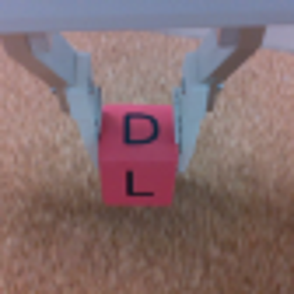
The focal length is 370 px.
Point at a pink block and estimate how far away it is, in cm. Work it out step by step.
Position in the image: (138, 148)
Opposite edges: (99, 155), (176, 155)
Apparent size = 176 - 99 = 77 px
Real size ~ 3.6 cm
Depth = focal length * real size / apparent size = 370 * 3.6 / 77 = 17.3 cm
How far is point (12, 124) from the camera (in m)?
0.231
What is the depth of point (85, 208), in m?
0.195
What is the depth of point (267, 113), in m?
0.249
